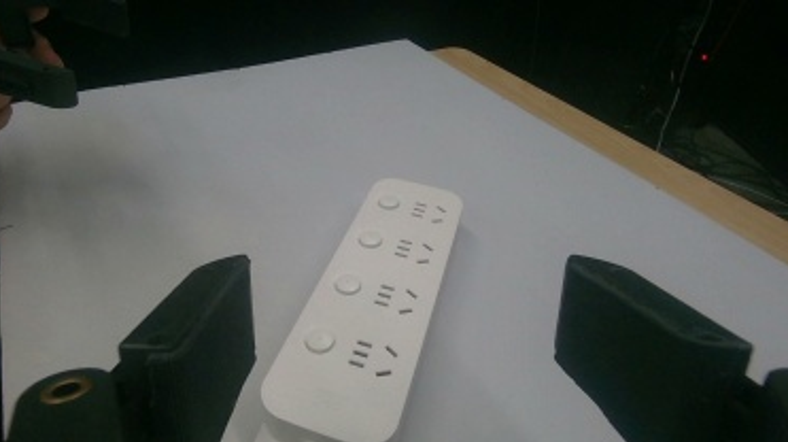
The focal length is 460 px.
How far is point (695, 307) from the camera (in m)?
0.317
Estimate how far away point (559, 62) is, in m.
1.661
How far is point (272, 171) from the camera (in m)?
0.406
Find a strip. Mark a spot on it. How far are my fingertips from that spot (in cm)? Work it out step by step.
Where the fingertips would meet: at (390, 281), depth ≈ 11.2 cm
Strip: at (366, 319), depth ≈ 25.2 cm
Ahead = object depth - fingertip depth = 25.2 - 11.2 = 14.0 cm
Right of the fingertips ≈ -0.2 cm
Down from the fingertips ≈ 2.9 cm
Total distance = √(ahead² + right² + down²) = √(14.0² + (-0.2)² + 2.9²) = 14.3 cm
